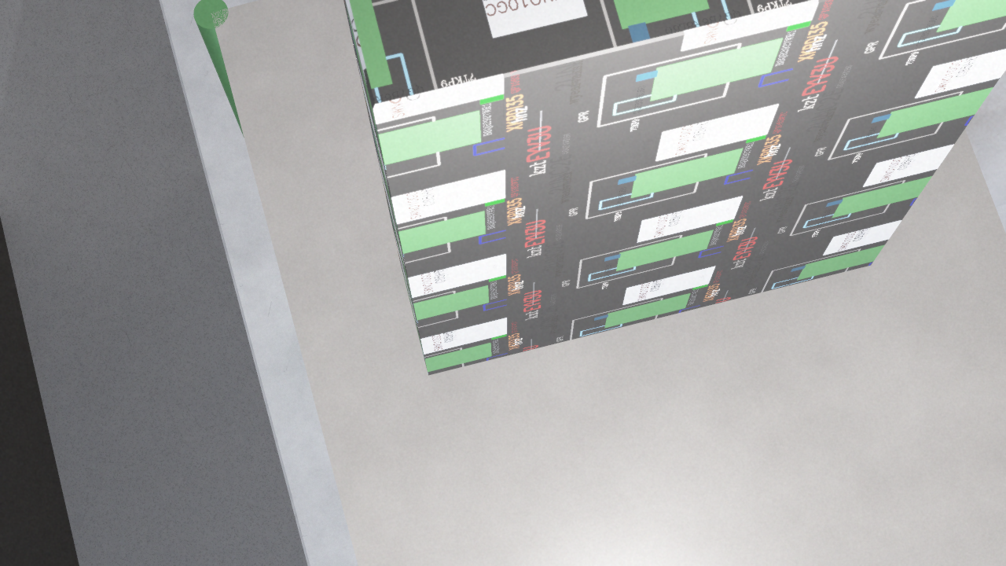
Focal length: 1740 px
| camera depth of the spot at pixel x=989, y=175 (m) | 1.3 |
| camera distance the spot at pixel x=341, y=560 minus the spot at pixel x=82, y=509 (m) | -0.8 |
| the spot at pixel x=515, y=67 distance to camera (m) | 0.5 |
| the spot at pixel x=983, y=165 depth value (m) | 1.2 |
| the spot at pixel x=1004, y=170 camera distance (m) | 1.3 |
